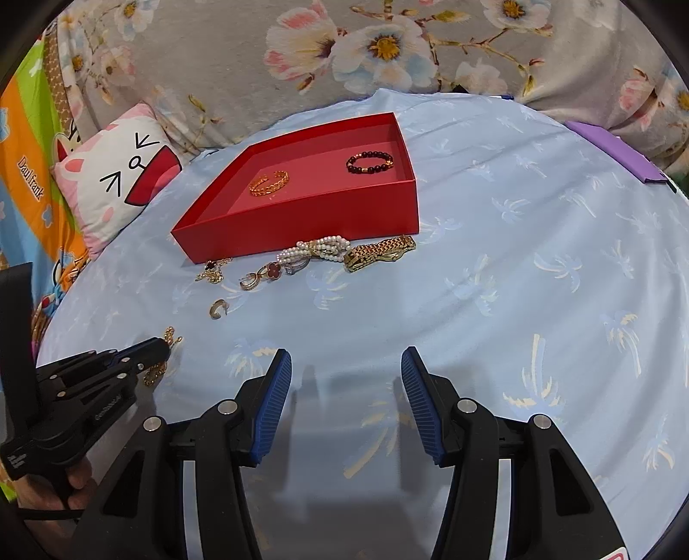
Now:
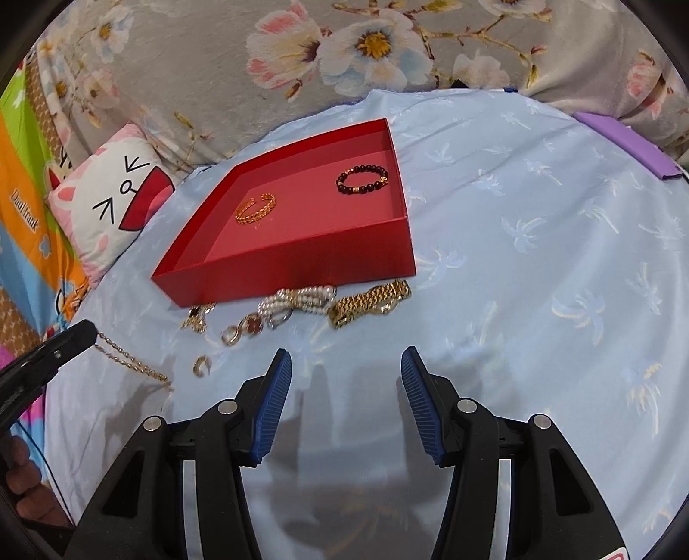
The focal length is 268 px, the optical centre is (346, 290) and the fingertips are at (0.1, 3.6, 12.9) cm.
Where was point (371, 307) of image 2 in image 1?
[382, 254]
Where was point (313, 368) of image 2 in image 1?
[331, 303]
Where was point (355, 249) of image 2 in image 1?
[370, 206]
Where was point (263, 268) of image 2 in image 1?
[281, 224]
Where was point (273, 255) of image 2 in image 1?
[292, 211]
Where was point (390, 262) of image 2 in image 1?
[398, 220]
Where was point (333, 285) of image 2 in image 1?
[347, 239]
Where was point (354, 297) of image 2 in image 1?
[367, 246]
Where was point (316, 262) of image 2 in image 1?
[332, 220]
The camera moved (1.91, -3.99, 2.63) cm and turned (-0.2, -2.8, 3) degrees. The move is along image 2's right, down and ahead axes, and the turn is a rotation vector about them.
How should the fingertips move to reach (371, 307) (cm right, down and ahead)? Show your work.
Same point in image 1: (382, 254)
Lens distortion: small
With the camera's turn undone = (382, 254) rotated by (0.2, 2.8, -3) degrees = (393, 251)
Shift in y = 251 − 307 = -56 px
Pixels from centre = 251 − 290 = -39 px
Depth = (focal length × move down − pixels from centre × move ahead) / shift = (268 × (-3.99) − (-39) × 2.63) / (-56) = (-1069.32 − (-102.57)) / (-56) = -966.75 / (-56) = 17.3 cm
Right of the camera = (x − centre x) × depth / focal length = (371 − 346) × 17.3 / 268 = 1.6 cm
Down from the camera = (y − centre y) × depth / focal length = (307 − 290) × 17.3 / 268 = 1.1 cm
From the fingertips = (right, down, depth) − fingertips = (1.6, 1.1, 17.3) − (0.1, 3.6, 12.9) = (1.5, -2.5, 4.4) cm
Between the fingers? no
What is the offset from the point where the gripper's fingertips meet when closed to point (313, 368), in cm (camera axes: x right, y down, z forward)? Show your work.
Same point in image 1: (331, 303)
Lens distortion: small
With the camera's turn undone = (331, 303) rotated by (0.2, 2.8, -3) degrees = (345, 302)
Shift in y = 302 − 368 = -66 px
Pixels from centre = 302 − 290 = 12 px
Depth = (focal length × move down − pixels from centre × move ahead) / shift = (268 × (-3.99) − 12 × 2.63) / (-66) = (-1069.32 − 31.56) / (-66) = -1100.88 / (-66) = 16.7 cm
Right of the camera ≈ -2.1 cm
Down from the camera ≈ 5.1 cm
From the fingertips = (right, down, depth) − fingertips = (-2.1, 5.1, 16.7) − (0.1, 3.6, 12.9) = (-2.2, 1.5, 3.8) cm
Between the fingers? no
